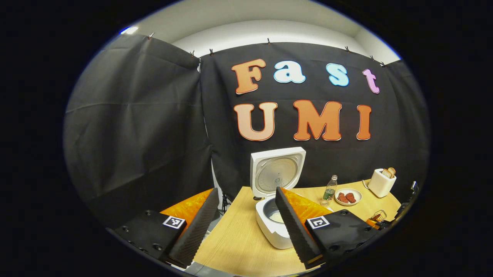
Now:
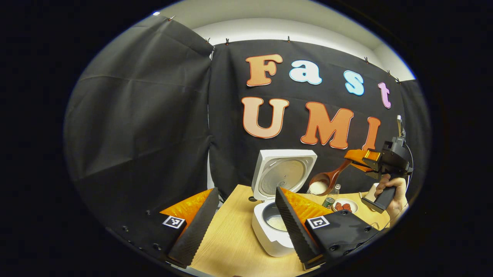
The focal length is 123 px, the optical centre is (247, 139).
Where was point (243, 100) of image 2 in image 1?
[235, 108]
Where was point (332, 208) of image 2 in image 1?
[334, 199]
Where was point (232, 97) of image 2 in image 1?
[224, 106]
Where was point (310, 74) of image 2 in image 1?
[293, 74]
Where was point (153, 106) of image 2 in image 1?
[155, 125]
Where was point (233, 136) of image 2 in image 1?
[232, 142]
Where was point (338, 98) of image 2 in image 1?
[324, 92]
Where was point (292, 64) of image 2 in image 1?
[275, 66]
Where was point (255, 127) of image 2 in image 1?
[250, 132]
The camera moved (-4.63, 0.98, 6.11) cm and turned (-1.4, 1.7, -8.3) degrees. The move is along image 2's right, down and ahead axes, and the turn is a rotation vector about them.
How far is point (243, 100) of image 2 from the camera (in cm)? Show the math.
Match in image 1: (235, 108)
Lens distortion: too large to triangulate
Estimated depth ~ 76.7 cm
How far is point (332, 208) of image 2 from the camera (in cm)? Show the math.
Match in image 1: (334, 199)
Lens distortion: too large to triangulate
Estimated depth ~ 48.4 cm
